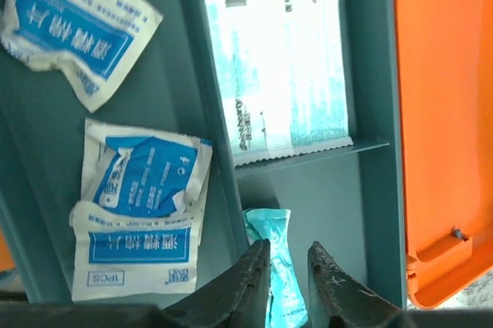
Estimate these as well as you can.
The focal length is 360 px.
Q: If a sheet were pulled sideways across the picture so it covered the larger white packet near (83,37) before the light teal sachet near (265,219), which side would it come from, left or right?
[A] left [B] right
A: A
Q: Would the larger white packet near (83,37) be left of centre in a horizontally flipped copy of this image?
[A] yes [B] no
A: B
